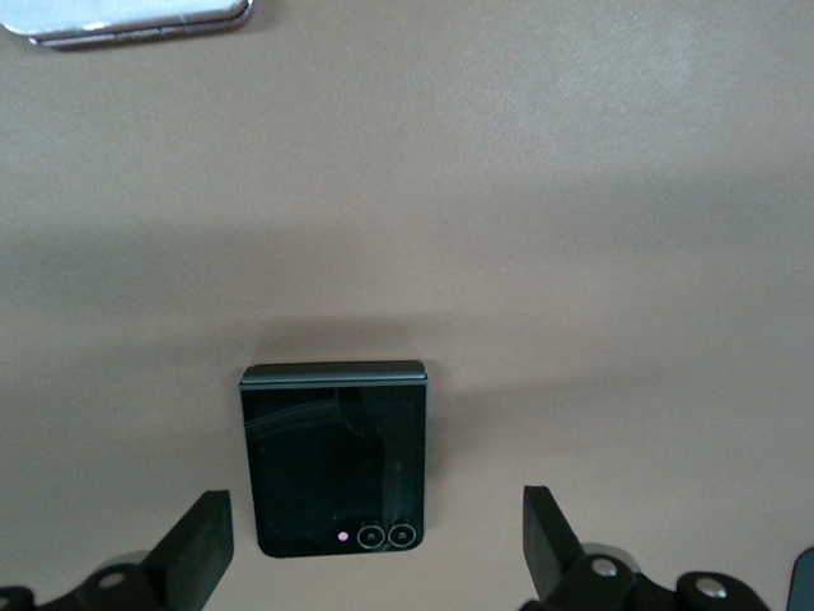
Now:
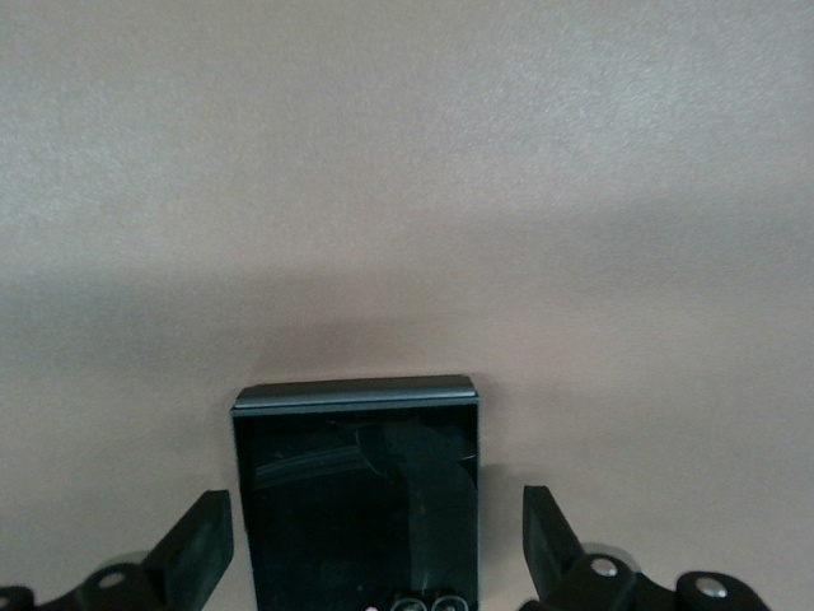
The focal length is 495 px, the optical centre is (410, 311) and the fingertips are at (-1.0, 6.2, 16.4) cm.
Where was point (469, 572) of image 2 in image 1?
[416, 505]
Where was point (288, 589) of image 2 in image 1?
[280, 518]
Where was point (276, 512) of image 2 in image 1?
[272, 460]
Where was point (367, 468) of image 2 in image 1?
[342, 423]
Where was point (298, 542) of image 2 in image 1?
[288, 483]
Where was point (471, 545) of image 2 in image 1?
[419, 485]
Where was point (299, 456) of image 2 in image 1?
[288, 408]
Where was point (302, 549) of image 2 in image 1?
[291, 488]
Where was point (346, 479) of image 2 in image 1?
[326, 436]
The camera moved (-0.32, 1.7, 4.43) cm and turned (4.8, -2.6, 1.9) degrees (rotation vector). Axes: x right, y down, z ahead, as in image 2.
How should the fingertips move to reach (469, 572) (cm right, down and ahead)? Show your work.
Match in image 1: (416, 505)
Lens distortion: small
With the camera's turn undone = (416, 505) rotated by (-4.8, 2.6, -1.9) degrees = (447, 554)
Parallax in x = 447 - 469 = -22 px
Pixels from centre = 447 - 410 = 37 px
Depth = (focal length * move right - pixels from centre * move ahead) / parallax = (495 * (-0.32) - 37 * 4.43) / (-22) = (-158.4 - 163.91) / (-22) = -322.31 / (-22) = 14.7 cm
Right of the camera = (x - centre x) * depth / focal length = (469 - 410) * 14.7 / 495 = 1.8 cm
Down from the camera = (y - centre y) * depth / focal length = (572 - 311) * 14.7 / 495 = 7.8 cm
Offset = (right, down, depth) - fingertips = (1.8, 7.8, 14.7) - (-1.0, 6.2, 16.4) = (2.8, 1.6, -1.7) cm
If I closed now, would that point be between the fingertips? maybe
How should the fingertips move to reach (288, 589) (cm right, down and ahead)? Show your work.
Match in image 1: (280, 518)
Lens distortion: small
With the camera's turn undone = (280, 518) rotated by (-4.8, 2.6, -1.9) degrees = (307, 570)
Parallax in x = 307 - 288 = 19 px
Pixels from centre = 307 - 410 = -103 px
Depth = (focal length * move right - pixels from centre * move ahead) / parallax = (495 * (-0.32) - (-103) * 4.43) / 19 = (-158.4 - (-456.29)) / 19 = 297.89 / 19 = 15.7 cm
Right of the camera = (x - centre x) * depth / focal length = (288 - 410) * 15.7 / 495 = -3.9 cm
Down from the camera = (y - centre y) * depth / focal length = (589 - 311) * 15.7 / 495 = 8.8 cm
Offset = (right, down, depth) - fingertips = (-3.9, 8.8, 15.7) - (-1.0, 6.2, 16.4) = (-2.9, 2.6, -0.7) cm
If I closed now, would that point be between the fingertips? no
